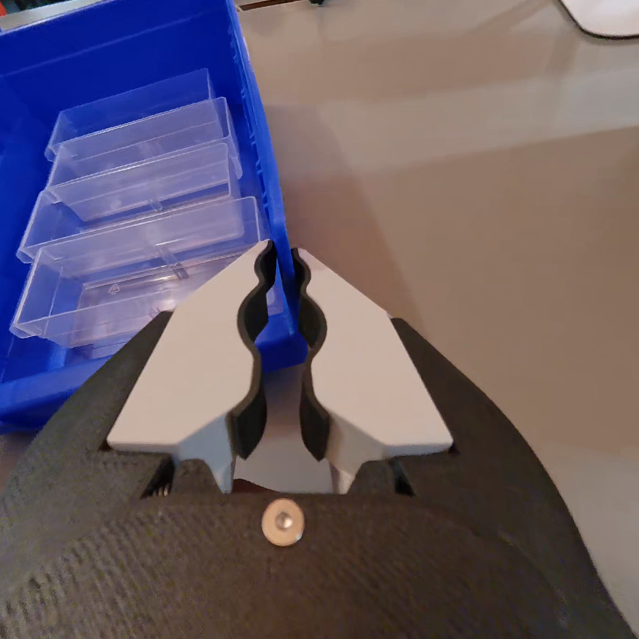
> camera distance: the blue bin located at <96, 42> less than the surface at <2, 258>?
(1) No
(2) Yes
1
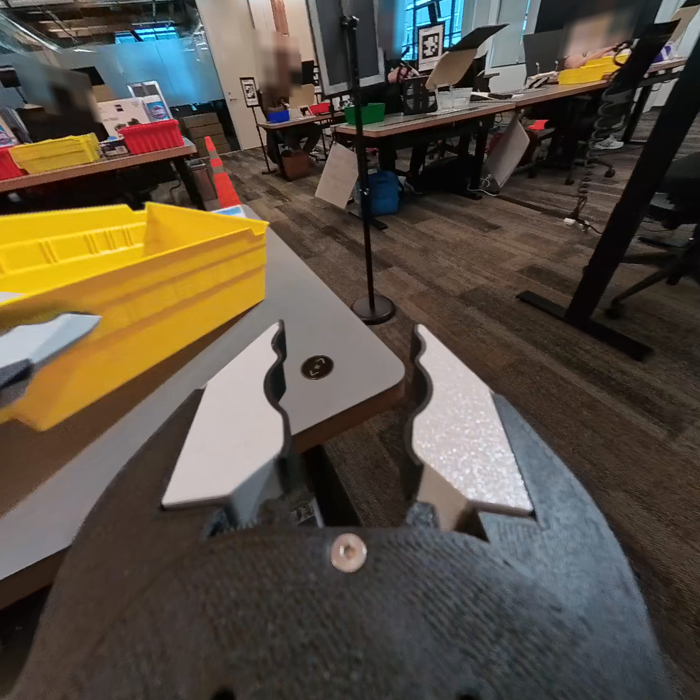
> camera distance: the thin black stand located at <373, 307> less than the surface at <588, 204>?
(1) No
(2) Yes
2
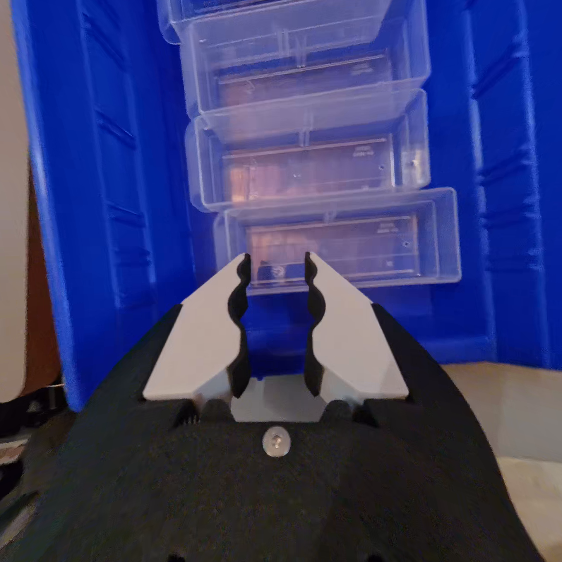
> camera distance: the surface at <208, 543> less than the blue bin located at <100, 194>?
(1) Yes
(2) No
1
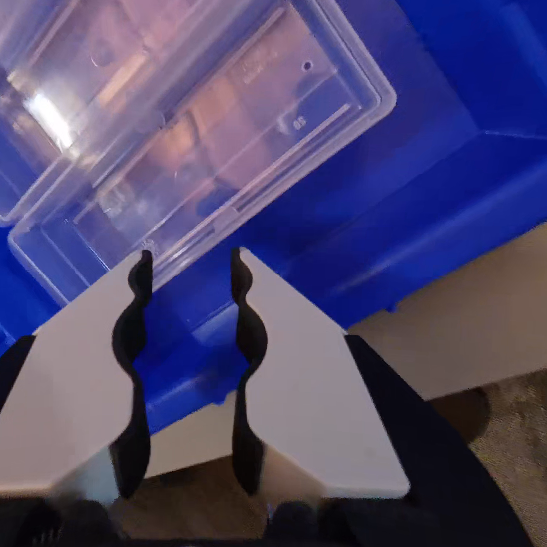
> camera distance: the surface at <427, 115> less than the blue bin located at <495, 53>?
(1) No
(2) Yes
1
